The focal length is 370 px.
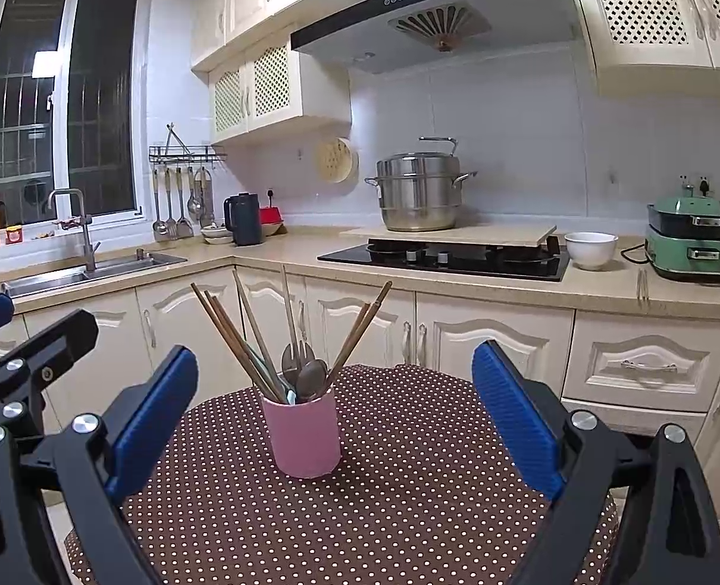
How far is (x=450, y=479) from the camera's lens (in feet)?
1.213

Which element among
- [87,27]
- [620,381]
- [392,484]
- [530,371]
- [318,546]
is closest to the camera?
[318,546]

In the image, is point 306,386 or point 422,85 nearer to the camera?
point 306,386

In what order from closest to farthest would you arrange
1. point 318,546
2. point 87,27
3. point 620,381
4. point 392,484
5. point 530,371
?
point 318,546 → point 392,484 → point 620,381 → point 530,371 → point 87,27

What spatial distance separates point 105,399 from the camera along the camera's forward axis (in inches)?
40.01

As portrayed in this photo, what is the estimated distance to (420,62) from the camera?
127.1 cm

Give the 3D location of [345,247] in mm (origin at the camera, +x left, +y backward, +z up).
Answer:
(55, -1390, 172)

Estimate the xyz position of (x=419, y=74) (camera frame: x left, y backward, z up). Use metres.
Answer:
(-0.259, -1.303, 0.881)

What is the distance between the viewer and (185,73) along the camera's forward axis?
156.3 cm

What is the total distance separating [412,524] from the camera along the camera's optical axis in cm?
31.2

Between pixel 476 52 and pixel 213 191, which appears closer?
pixel 476 52

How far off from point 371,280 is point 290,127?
0.976m

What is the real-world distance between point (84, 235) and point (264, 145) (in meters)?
1.144

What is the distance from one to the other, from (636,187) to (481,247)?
61.0cm

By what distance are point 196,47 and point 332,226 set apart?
4.110 ft

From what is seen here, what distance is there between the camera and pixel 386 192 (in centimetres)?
114.9

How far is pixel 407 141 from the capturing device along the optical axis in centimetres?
143.2

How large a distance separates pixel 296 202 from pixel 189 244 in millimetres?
615

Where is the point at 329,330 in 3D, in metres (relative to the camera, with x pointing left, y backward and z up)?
(0.096, -1.162, -0.121)

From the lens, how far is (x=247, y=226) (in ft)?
5.194

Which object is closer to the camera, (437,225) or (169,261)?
(437,225)

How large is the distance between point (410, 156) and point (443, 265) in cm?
36.8

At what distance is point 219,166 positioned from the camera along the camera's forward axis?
185.4 centimetres
